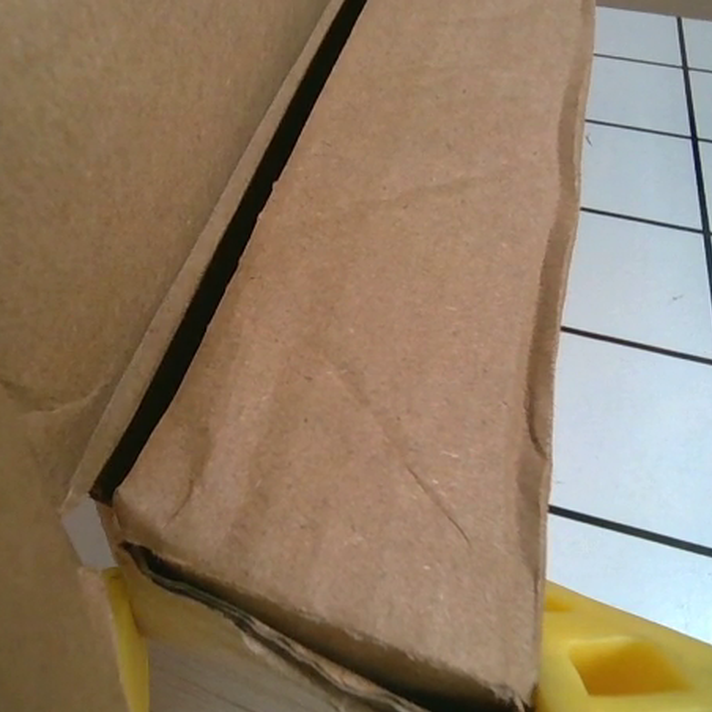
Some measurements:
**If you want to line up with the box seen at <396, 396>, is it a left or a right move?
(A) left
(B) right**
(B)

